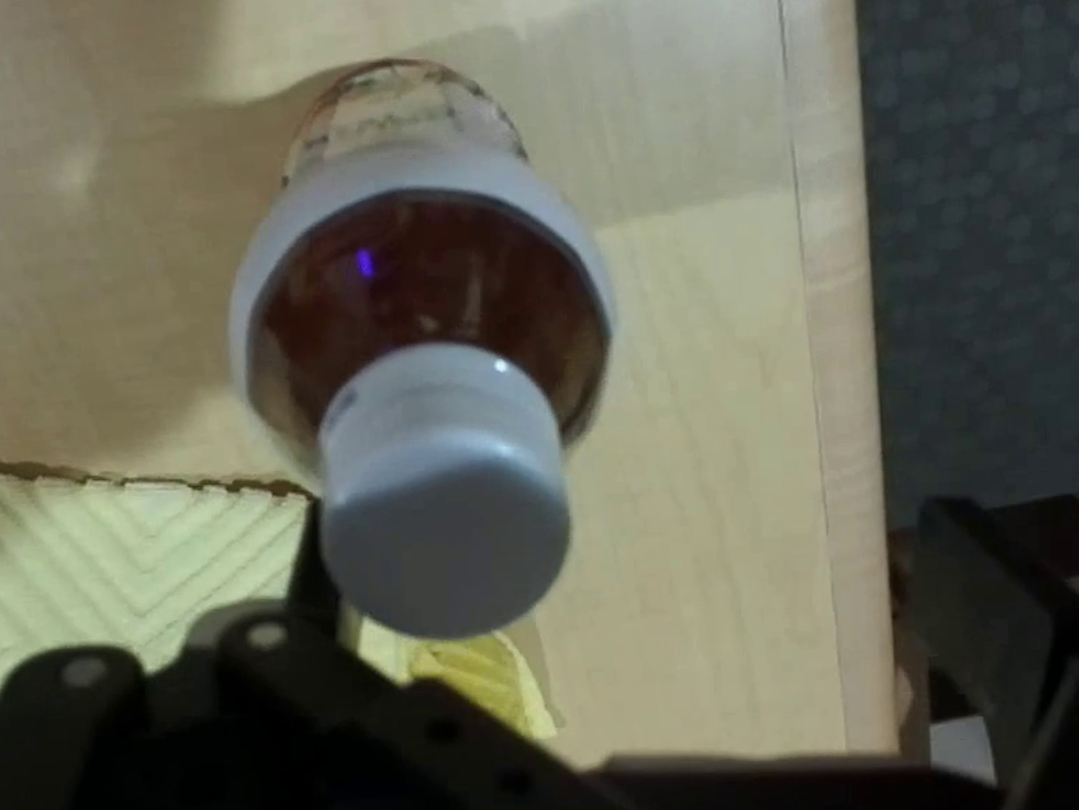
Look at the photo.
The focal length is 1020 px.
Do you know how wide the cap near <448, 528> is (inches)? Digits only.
1.3
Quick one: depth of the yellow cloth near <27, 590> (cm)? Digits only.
33.6
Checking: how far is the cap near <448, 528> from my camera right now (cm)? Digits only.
13.2
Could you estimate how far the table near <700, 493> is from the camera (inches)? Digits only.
14.5
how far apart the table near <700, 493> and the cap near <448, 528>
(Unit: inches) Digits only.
10.0
